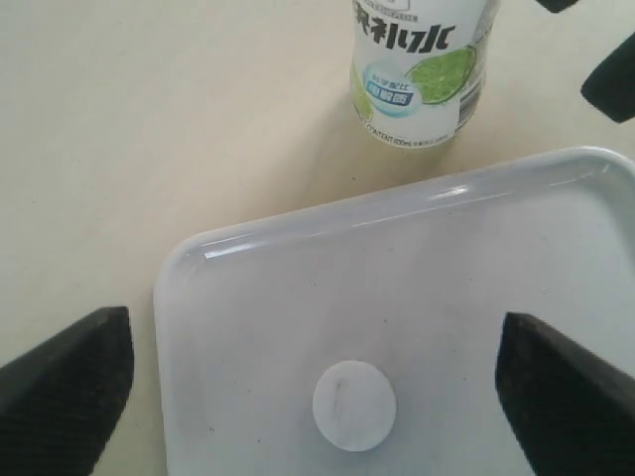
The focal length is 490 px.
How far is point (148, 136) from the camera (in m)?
0.307
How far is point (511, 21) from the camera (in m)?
0.293
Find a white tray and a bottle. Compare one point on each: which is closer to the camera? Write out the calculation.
White tray: pixel (400, 280), depth ≈ 25.6 cm
Bottle: pixel (418, 68), depth ≈ 19.3 cm
Comparison: 19.3 < 25.6
Closer to the camera: bottle
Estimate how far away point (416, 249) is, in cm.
25.9
